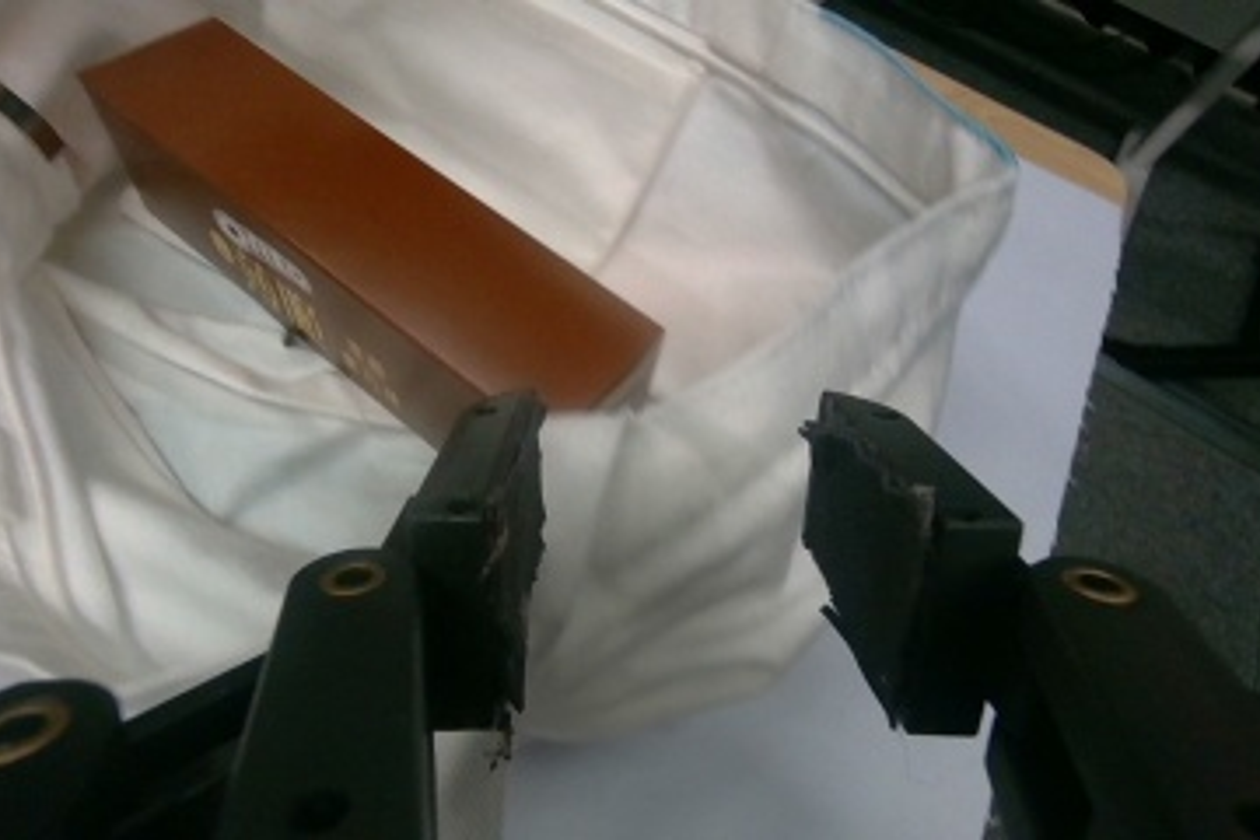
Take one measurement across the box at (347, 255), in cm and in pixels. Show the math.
True size ≈ 6.6 cm
Endpoints: (296, 330), (415, 157)
Size in the image = √((415 - 296)² + (330 - 157)²) = 210 px
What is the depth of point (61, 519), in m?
0.17
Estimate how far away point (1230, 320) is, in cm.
134.4
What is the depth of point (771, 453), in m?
0.15
